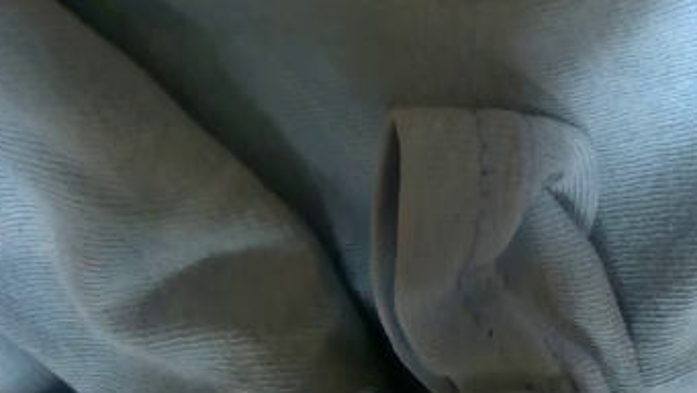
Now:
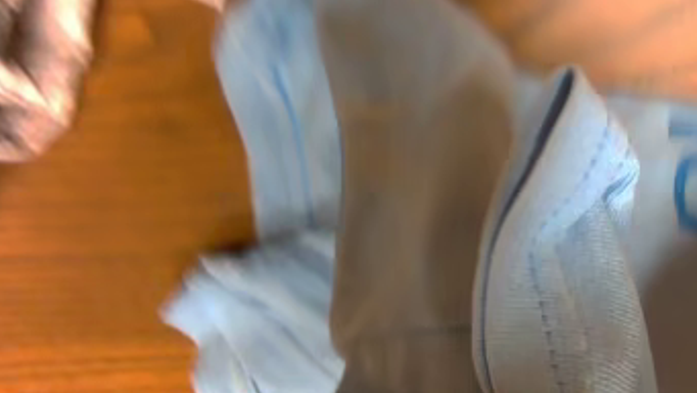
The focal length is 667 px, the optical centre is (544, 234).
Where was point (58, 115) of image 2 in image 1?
out of view
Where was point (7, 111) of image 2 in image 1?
out of view
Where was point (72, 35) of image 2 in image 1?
out of view
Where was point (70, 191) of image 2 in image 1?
out of view
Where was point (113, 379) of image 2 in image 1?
out of view
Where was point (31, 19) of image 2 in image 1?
out of view
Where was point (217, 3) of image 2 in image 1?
out of view
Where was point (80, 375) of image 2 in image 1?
out of view
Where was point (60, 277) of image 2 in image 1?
out of view
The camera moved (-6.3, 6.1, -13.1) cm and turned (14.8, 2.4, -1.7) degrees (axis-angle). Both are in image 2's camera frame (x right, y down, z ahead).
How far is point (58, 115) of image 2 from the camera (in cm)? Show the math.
Same point in image 1: out of view, so can't triangulate
Depth by eye ≈ 21.4 cm
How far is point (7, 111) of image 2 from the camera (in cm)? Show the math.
Same point in image 1: out of view, so can't triangulate
Depth by eye ≈ 20.5 cm
